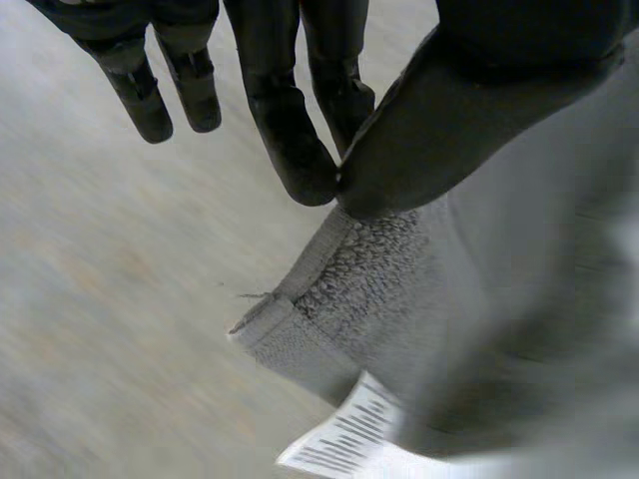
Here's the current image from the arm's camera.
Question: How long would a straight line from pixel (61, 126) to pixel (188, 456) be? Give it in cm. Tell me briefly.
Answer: Estimated: 48.5 centimetres.

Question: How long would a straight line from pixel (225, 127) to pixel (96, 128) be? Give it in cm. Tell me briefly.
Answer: Estimated: 18.1 centimetres.

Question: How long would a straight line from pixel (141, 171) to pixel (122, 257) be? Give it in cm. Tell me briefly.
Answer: Estimated: 12.8 centimetres.

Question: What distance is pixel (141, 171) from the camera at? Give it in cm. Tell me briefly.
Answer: Estimated at 56.0 centimetres.

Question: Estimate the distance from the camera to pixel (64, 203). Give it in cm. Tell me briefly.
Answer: About 52.9 centimetres from the camera.

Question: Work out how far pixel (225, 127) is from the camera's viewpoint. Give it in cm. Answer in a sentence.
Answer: It's roughly 60.2 centimetres from the lens.

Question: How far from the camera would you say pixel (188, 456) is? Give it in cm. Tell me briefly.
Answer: 50.3 centimetres or so.

